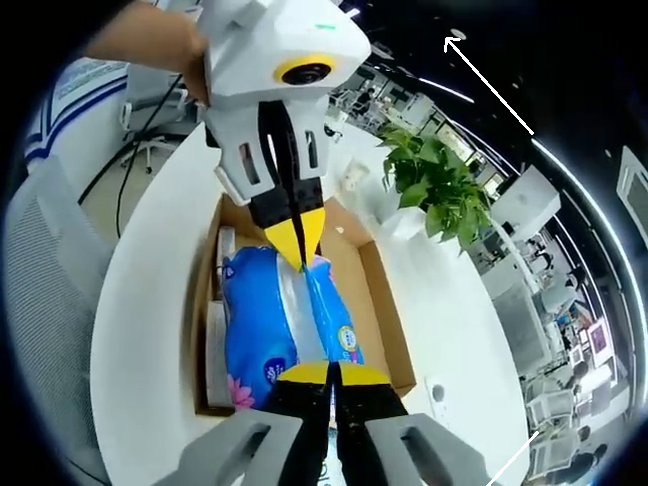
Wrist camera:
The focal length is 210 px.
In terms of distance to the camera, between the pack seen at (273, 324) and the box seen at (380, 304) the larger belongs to the box.
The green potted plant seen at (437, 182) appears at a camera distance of 44.7 cm.
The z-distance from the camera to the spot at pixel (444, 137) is 482.1 cm.
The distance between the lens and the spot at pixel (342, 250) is 39.7 cm.
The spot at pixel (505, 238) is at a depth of 256.2 cm.
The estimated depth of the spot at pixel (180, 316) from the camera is 22.8 cm.
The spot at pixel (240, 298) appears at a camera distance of 13.2 cm.
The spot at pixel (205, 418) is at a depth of 16.7 cm.
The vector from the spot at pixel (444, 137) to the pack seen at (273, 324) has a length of 674.2 cm.
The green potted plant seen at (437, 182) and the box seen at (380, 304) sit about 32.2 cm from each other.
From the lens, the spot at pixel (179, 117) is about 122.4 cm away.
